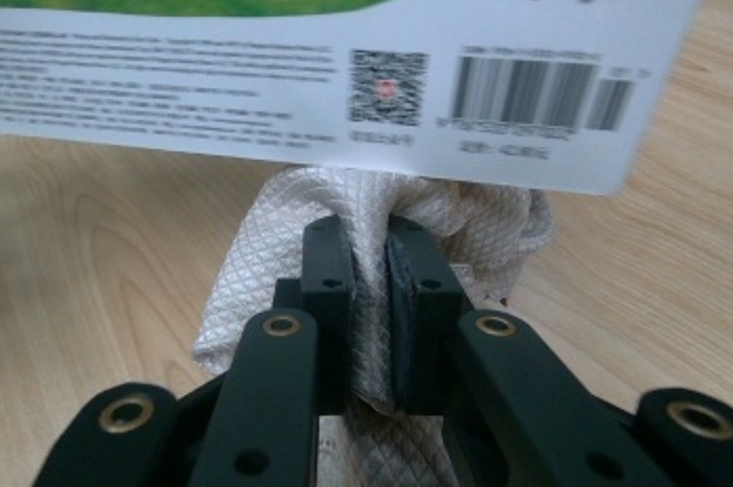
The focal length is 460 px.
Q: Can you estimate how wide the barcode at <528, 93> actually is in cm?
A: About 1.2 centimetres, judging by the image.
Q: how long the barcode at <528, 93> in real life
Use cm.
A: Somewhere around 2.4 centimetres.
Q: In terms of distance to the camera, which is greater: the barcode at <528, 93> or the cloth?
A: The cloth is the farther one.
